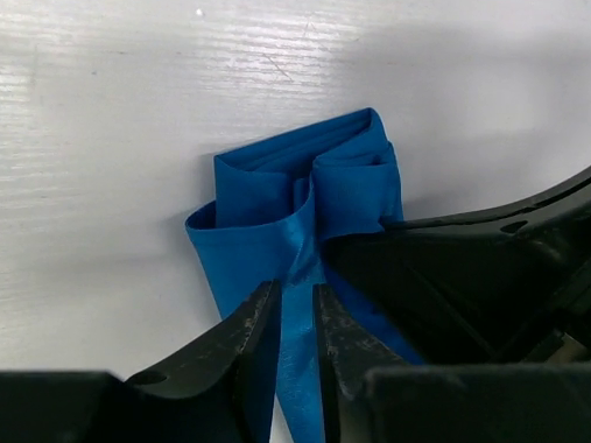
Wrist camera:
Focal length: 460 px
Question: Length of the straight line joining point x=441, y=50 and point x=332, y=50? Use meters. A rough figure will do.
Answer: 0.05 meters

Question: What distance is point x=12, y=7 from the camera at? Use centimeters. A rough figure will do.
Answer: 15 centimeters

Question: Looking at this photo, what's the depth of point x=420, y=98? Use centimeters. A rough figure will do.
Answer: 21 centimeters

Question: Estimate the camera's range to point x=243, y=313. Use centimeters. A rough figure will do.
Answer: 12 centimeters

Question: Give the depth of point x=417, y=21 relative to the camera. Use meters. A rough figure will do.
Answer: 0.20 meters

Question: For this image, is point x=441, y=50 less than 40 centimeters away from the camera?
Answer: yep

